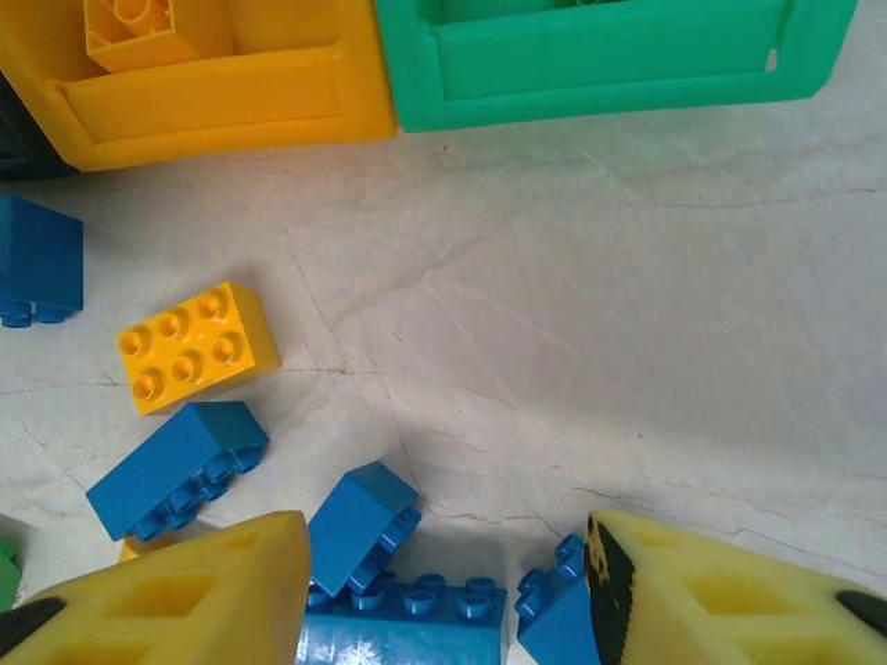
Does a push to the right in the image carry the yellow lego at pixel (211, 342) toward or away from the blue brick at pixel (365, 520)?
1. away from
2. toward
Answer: 2. toward
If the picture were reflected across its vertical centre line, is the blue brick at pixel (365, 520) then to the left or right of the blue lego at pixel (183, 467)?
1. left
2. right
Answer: 1. left
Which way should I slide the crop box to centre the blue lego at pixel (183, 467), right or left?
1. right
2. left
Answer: 2. left
